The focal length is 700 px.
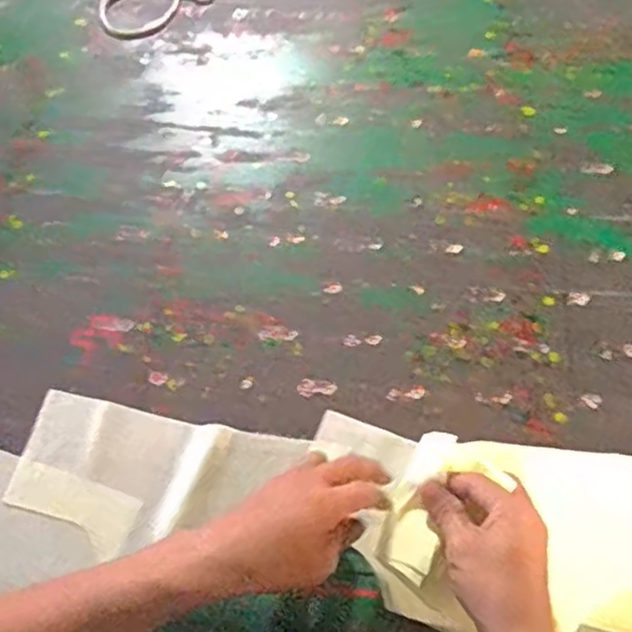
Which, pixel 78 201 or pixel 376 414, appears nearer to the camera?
pixel 376 414

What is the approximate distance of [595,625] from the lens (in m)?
0.518

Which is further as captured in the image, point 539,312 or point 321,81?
point 321,81

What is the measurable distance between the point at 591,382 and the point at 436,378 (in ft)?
0.456

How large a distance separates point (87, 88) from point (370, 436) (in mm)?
494

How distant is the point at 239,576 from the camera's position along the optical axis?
0.447m

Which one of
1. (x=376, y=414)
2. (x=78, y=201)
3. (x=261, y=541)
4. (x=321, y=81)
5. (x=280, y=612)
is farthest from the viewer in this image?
(x=321, y=81)

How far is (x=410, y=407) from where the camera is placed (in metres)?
0.618

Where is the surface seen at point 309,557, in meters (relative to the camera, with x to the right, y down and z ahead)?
(-0.004, 0.163, 0.467)

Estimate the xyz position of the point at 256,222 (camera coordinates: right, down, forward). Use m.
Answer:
(-0.059, -0.092, 0.702)

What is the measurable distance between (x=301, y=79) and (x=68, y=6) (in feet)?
0.962

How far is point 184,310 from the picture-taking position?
2.167 ft

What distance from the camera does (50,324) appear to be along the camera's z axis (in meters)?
0.655

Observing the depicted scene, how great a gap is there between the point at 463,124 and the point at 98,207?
39.0 cm

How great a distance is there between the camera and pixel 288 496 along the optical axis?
0.481 meters

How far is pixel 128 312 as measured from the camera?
0.660 m

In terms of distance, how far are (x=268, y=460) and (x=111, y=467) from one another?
135mm

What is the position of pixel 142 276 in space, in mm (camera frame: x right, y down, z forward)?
(-167, -37, 673)

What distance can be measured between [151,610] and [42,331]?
319mm

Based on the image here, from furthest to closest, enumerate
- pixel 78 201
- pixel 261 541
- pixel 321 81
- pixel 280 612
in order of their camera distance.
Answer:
pixel 321 81 → pixel 78 201 → pixel 280 612 → pixel 261 541

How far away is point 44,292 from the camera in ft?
2.190

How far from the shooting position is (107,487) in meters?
0.586

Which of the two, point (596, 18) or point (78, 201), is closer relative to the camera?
point (78, 201)
